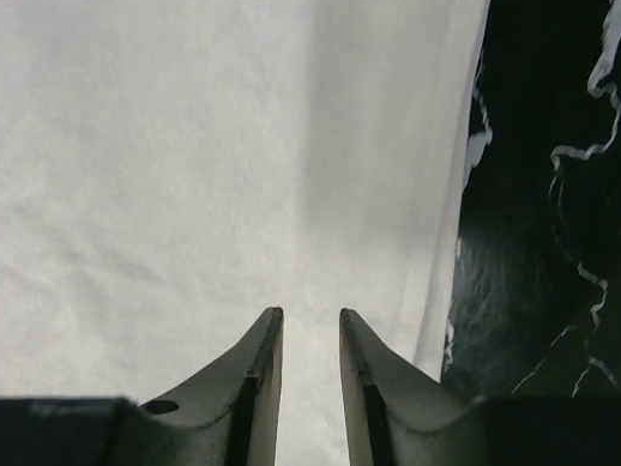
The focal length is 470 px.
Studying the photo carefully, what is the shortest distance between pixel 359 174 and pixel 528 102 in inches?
2.42

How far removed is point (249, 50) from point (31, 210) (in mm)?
145

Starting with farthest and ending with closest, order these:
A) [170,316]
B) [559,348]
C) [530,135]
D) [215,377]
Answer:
1. [170,316]
2. [559,348]
3. [530,135]
4. [215,377]

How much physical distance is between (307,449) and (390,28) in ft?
0.679

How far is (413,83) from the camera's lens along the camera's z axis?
16.1cm

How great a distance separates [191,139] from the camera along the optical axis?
0.194 meters

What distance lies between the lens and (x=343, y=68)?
0.543ft

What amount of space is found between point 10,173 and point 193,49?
0.122m

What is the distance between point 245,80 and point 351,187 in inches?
2.21

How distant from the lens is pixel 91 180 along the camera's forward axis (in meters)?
0.218

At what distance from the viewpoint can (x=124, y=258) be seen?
231 mm

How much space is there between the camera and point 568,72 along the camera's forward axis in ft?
0.478

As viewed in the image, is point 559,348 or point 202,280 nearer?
point 559,348

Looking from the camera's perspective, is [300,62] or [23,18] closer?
[300,62]

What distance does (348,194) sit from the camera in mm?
183

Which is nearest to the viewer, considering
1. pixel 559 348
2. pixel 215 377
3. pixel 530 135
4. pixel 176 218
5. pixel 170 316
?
pixel 215 377

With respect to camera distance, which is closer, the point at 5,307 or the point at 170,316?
the point at 170,316

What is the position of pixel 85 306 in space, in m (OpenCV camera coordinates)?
(-0.122, 0.040, 0.253)

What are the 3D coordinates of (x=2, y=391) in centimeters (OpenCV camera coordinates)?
(-21.0, 10.8, 31.4)

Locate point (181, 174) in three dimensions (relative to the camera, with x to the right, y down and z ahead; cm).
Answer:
(-5.5, -2.5, 20.2)

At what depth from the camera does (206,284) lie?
22.2 cm

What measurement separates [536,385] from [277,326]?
123 millimetres

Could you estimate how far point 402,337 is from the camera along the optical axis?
20.1 cm
